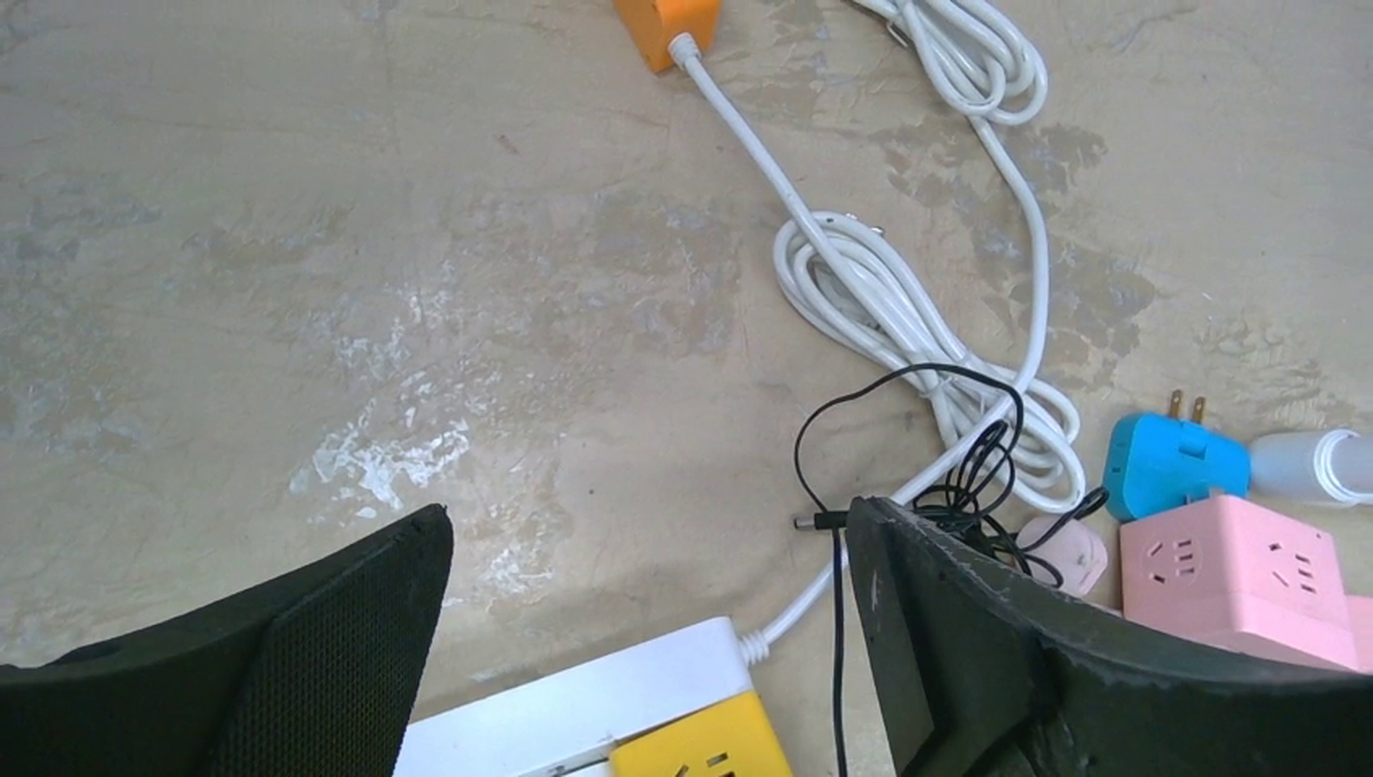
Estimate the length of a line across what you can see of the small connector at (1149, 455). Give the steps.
Physical size: about 6.3 cm
Opposite edges: (1106, 465), (1229, 439)
Size in the image = sqrt((1229 - 1106)^2 + (465 - 439)^2) = 126 px
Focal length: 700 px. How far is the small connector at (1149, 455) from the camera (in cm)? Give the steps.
Depth = focal length * physical size / size in the image = 700 * 6.3 / 126 = 35.0 cm
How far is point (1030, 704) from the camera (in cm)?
8.1
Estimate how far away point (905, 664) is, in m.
0.126
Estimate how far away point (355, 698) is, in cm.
10.6
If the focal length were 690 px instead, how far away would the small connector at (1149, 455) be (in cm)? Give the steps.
Depth = focal length * physical size / size in the image = 690 * 6.3 / 126 = 34.5 cm
